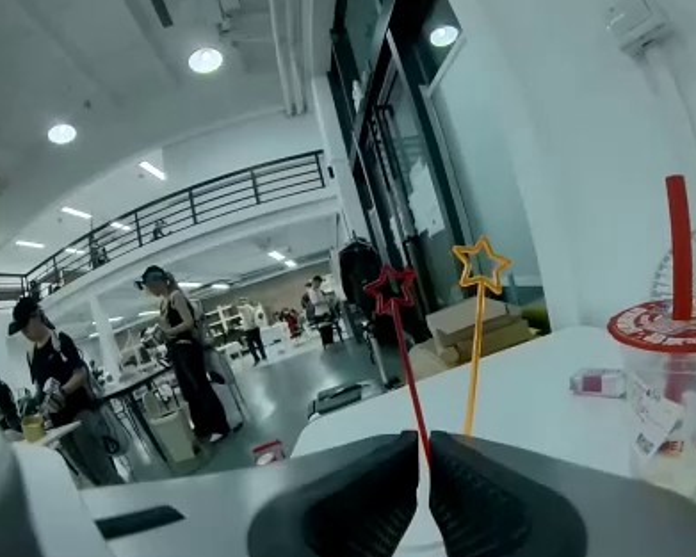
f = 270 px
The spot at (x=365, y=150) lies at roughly 298 cm from the camera.
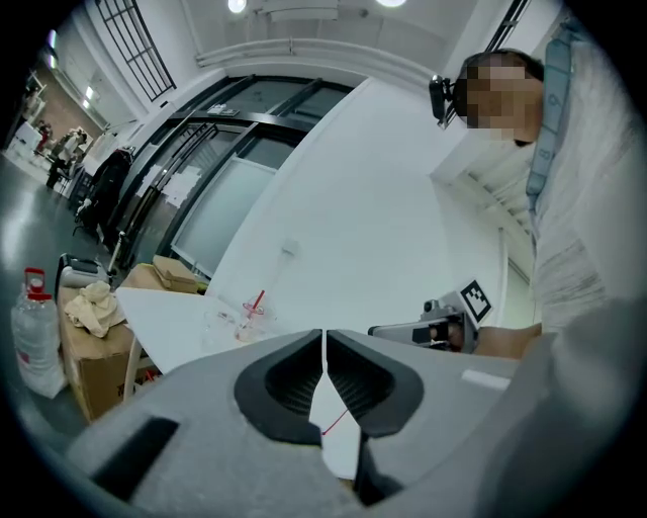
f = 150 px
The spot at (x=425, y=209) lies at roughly 106 cm from the camera.
